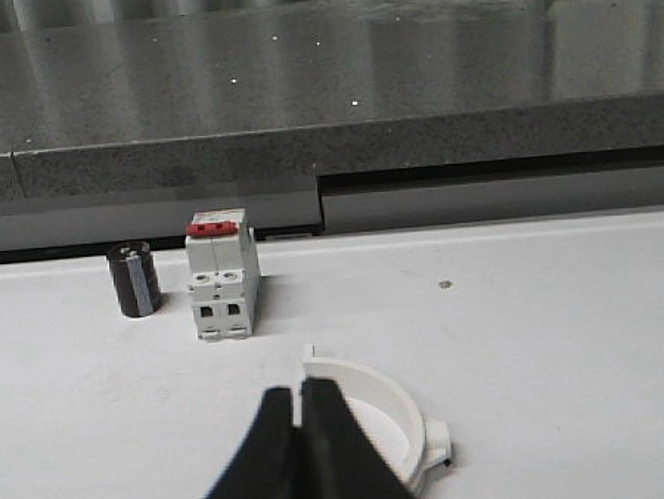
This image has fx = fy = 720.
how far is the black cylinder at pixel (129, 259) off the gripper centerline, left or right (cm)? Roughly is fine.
12 centimetres left
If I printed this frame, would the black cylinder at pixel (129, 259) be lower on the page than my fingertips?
no
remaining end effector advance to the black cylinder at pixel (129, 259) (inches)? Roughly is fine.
about 14 inches
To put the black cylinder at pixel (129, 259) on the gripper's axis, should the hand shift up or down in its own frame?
down
